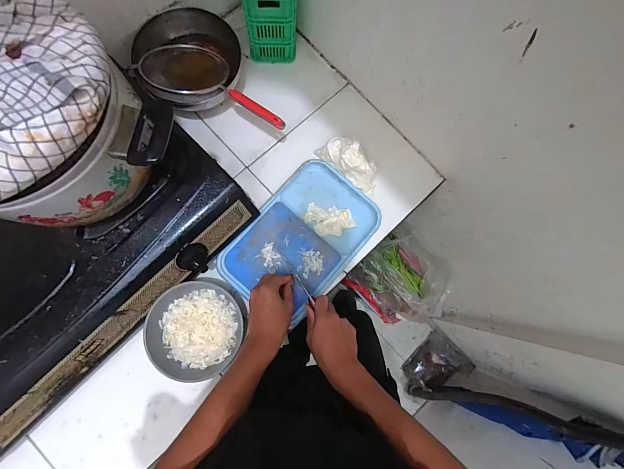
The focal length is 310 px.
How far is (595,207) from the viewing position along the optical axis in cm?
46.5

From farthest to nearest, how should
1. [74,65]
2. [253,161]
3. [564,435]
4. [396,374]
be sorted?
[396,374]
[564,435]
[253,161]
[74,65]

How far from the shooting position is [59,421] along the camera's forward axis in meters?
0.535

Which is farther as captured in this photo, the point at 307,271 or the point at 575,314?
the point at 575,314

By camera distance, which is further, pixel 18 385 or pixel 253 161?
pixel 253 161

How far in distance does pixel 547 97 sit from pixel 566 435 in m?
0.831

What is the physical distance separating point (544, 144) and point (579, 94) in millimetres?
90

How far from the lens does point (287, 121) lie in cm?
66.5

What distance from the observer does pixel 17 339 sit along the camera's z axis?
44.9cm

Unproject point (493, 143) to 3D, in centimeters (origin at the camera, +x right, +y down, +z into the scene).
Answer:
(29.6, -14.8, 50.7)

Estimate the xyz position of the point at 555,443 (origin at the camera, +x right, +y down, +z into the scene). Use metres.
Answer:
(0.623, 0.533, 0.793)

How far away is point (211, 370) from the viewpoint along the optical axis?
54.1 centimetres

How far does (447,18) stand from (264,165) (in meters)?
0.391

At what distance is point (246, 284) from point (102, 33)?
492mm

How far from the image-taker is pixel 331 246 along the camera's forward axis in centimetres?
62.9

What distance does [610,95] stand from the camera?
334 millimetres

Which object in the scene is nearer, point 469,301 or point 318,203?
point 318,203

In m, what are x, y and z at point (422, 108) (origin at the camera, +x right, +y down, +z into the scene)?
(0.205, -0.231, 0.572)

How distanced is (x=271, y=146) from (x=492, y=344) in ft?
3.114

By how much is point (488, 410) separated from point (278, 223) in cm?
97.0

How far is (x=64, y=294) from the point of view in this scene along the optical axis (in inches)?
18.56

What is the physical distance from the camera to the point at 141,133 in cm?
36.2

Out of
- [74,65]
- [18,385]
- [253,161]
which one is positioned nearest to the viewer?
[74,65]
